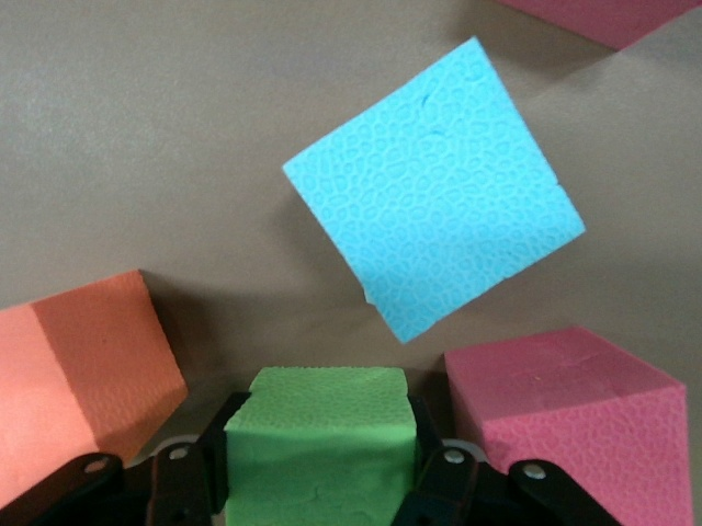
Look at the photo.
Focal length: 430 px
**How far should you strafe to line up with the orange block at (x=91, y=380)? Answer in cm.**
7.0 centimeters to the left.

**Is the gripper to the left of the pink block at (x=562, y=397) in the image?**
Yes

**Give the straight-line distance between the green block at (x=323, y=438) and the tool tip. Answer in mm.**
Roughly 45 millimeters.

